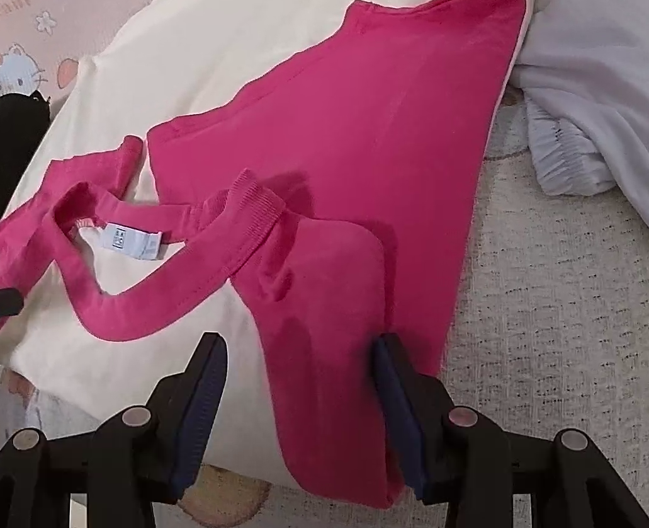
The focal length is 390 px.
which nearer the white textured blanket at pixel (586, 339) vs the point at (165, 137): white textured blanket at pixel (586, 339)
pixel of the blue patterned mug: not in the image
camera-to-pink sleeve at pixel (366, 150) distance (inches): 6.5
